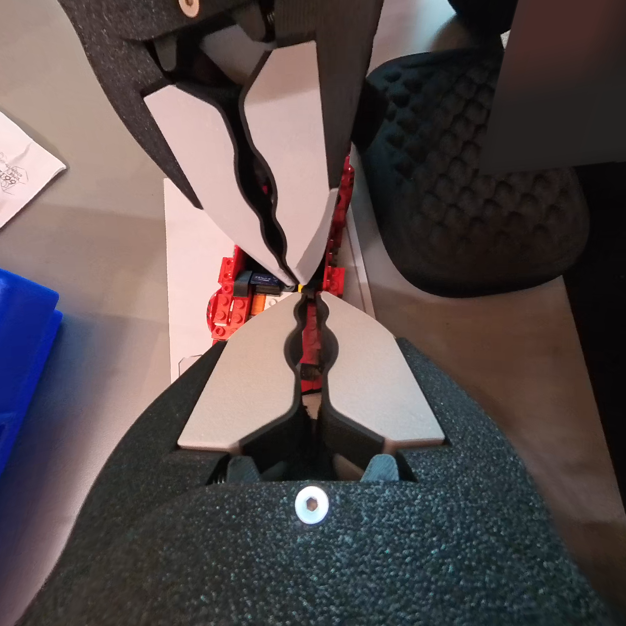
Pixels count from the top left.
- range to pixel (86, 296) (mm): 176
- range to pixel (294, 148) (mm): 96
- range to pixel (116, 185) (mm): 197
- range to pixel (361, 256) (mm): 180
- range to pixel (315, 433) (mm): 152
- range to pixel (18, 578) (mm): 139
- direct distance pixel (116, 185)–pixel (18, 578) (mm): 233
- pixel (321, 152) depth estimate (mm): 95
